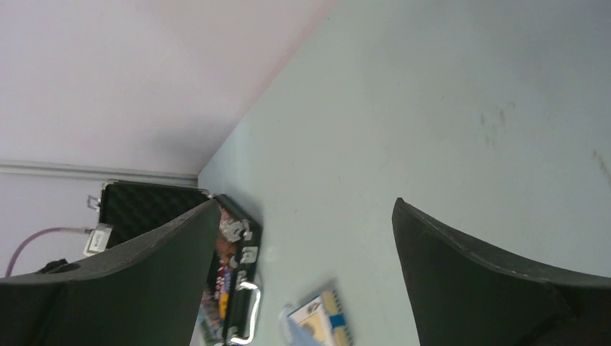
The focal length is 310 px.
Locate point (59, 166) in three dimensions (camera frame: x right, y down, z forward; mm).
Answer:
(-640, -18, 791)

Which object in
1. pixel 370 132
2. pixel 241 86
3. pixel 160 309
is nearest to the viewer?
pixel 160 309

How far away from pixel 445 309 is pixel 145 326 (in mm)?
86

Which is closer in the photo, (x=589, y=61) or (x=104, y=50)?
(x=589, y=61)

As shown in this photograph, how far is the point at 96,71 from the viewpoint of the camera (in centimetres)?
50.0

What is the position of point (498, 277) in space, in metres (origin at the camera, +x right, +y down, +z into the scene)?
(0.043, 0.023, 0.069)

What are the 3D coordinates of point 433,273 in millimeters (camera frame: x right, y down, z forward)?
(42, 34, 103)

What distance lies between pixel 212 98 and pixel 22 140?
0.448 metres

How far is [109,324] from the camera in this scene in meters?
0.066

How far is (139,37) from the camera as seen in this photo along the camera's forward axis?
0.445 metres

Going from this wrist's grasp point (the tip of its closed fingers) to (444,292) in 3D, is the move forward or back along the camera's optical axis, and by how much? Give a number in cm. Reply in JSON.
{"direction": "back", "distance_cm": 5.5}

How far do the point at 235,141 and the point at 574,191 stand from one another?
0.599 metres

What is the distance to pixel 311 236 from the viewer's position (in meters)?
0.415

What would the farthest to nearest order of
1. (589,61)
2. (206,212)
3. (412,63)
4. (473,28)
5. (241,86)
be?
(241,86) > (412,63) > (473,28) > (589,61) > (206,212)

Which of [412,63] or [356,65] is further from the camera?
[356,65]

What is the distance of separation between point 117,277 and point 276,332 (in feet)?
1.496

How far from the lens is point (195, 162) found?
868 millimetres

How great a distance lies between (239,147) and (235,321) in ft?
1.115

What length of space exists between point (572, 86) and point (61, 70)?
641mm

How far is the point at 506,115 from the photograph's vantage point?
0.225m

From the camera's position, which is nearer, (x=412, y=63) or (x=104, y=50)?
(x=412, y=63)

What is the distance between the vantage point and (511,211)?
21.6 centimetres

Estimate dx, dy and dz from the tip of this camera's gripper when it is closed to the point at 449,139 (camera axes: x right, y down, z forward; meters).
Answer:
(0.121, -0.045, 0.111)

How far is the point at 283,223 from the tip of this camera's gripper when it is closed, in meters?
0.340

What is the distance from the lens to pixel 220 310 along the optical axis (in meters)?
0.591

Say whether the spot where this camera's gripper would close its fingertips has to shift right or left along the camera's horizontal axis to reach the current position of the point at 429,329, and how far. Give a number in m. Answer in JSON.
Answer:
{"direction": "right", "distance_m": 0.044}

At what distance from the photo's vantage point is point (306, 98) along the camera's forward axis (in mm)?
459
